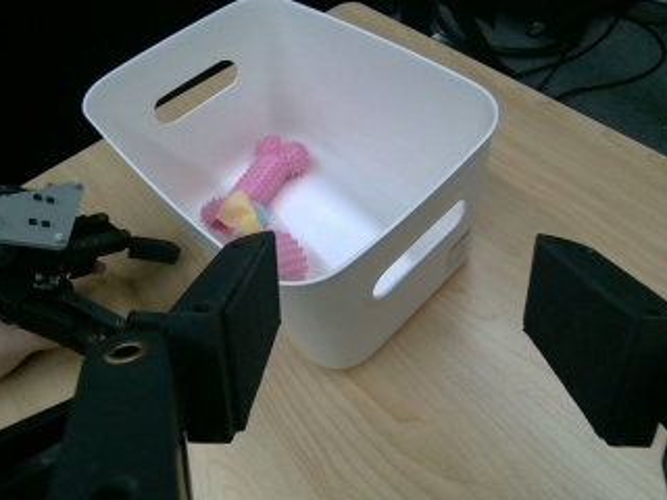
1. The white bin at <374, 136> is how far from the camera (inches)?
About 15.5 inches.
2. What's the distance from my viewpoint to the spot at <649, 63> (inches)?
About 53.6 inches.
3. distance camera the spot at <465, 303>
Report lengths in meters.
About 0.353 meters.
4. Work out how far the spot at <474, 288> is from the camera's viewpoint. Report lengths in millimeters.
About 358 millimeters.
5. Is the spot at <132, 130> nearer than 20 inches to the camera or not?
Yes.
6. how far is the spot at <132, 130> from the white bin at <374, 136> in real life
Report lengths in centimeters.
About 19.8 centimeters.
